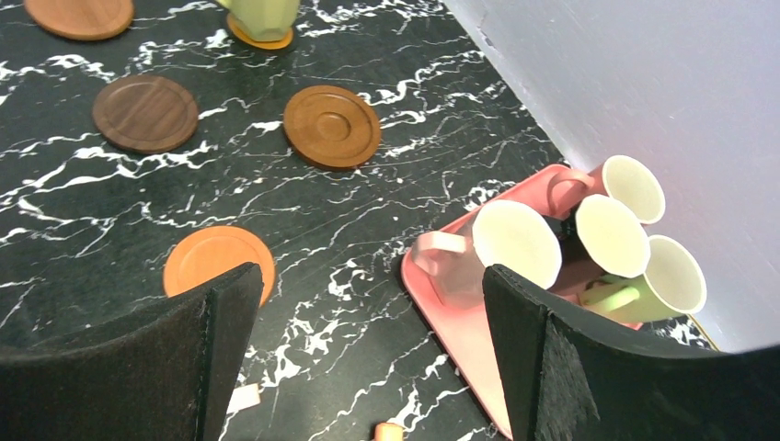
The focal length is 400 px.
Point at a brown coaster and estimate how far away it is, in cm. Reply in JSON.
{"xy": [144, 109], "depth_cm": 38.2}
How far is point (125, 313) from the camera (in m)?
0.316
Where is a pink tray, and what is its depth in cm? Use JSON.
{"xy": [459, 325], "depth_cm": 40.4}
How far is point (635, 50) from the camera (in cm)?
46.6
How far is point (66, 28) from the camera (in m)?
0.389
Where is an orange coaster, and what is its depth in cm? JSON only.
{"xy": [220, 247], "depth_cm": 35.4}
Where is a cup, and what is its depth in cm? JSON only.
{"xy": [508, 238], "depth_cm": 33.0}
